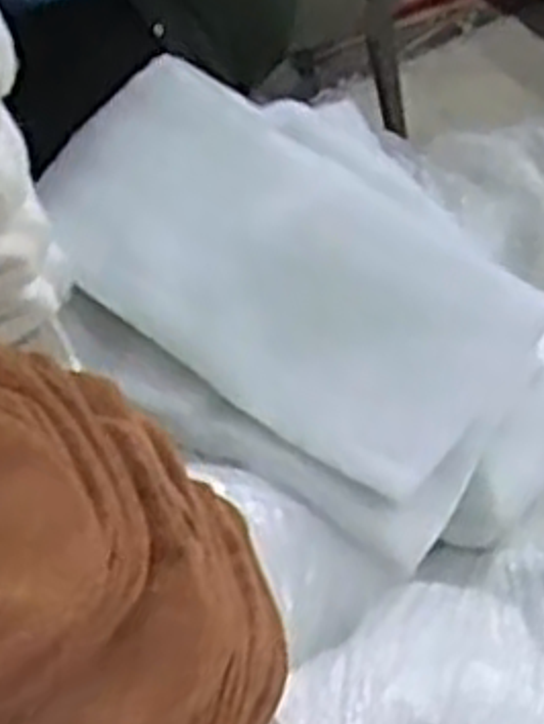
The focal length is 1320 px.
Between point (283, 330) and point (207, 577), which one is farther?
point (283, 330)

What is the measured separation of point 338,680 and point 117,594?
1.455 feet

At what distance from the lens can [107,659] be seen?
0.628m

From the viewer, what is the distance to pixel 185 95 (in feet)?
4.604

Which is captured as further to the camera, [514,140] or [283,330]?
[514,140]

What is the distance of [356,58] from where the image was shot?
2010mm

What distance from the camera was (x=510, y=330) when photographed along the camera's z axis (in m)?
1.269

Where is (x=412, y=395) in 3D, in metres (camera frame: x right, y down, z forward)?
(0.133, 0.032, 1.258)

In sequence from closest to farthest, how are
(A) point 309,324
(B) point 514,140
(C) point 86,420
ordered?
(C) point 86,420 < (A) point 309,324 < (B) point 514,140

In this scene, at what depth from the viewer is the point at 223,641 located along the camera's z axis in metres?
0.721

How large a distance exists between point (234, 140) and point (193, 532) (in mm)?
720

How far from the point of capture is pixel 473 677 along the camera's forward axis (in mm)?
1059

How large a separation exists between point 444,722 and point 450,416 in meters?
0.320

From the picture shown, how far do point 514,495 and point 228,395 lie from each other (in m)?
0.296

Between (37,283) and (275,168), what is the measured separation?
533mm

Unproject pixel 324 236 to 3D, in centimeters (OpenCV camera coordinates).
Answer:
(5.3, -12.8, 132.8)

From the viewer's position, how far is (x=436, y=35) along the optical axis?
7.577 feet

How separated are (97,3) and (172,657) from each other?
1020mm

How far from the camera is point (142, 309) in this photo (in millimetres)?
1320

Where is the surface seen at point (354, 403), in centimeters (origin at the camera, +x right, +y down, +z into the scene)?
(7.9, 4.0, 126.7)

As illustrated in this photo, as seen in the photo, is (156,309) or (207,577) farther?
(156,309)

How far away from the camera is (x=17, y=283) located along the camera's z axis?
86.2 cm

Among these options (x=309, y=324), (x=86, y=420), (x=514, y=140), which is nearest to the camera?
(x=86, y=420)
